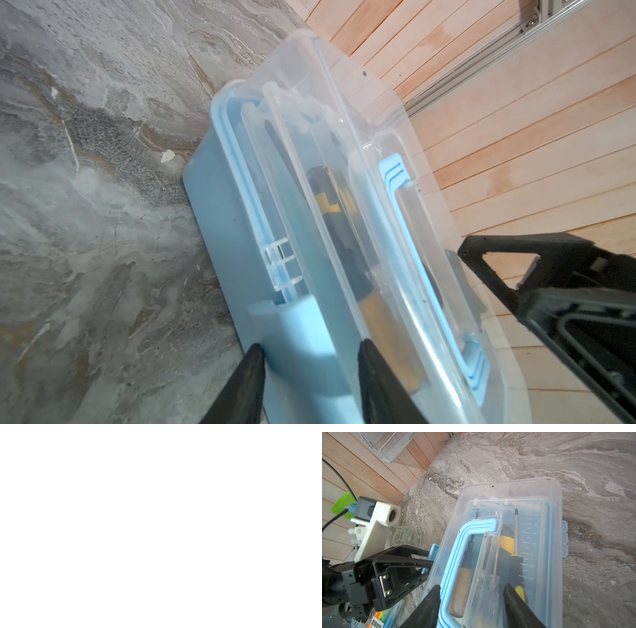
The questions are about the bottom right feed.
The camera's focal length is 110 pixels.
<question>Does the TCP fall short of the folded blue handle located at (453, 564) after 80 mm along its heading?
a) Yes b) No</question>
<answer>b)</answer>
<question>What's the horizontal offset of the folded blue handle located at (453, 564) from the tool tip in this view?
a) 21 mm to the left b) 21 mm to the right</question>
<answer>a)</answer>
